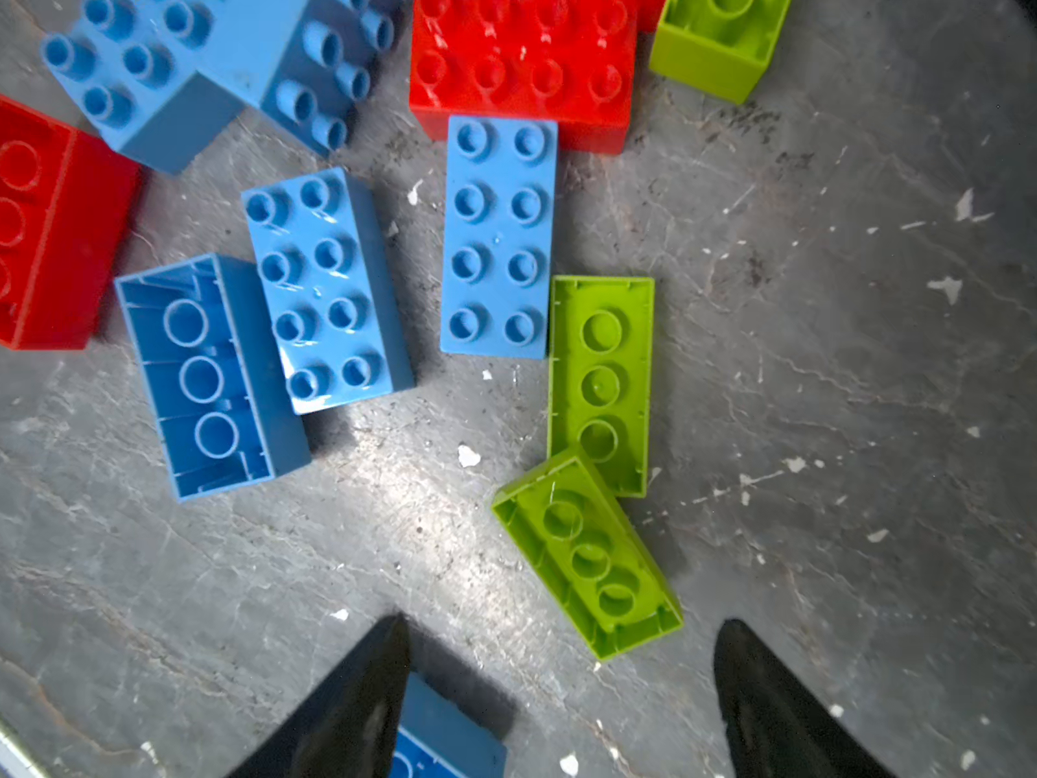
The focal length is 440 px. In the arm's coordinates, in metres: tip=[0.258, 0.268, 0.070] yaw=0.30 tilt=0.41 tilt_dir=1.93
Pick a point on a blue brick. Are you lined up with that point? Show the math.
Blue brick: at (440, 734)
Where the gripper would land: (564, 554)
Offset right in the image ≈ -0.041 m
Offset up in the image ≈ -0.057 m
Image right, in the arm's axes = (cos(yaw), sin(yaw)) = (cos(0.30), sin(0.30)) = (0.955, 0.296)
Image up, in the arm's axes = (-sin(yaw), cos(yaw)) = (-0.296, 0.955)
Move = offset right · image right + offset up · image up = -0.041 · (0.955, 0.296) + (-0.057) · (-0.296, 0.955) = (-0.022, -0.067) m
New position = tip + move = (0.258, 0.268) + (-0.022, -0.067) = (0.236, 0.201) m
Distance to move = √((-0.022)² + (-0.067)²) = 0.071 m
Lined up (within 0.02 m)? 0.071 ≥ 0.02, so no
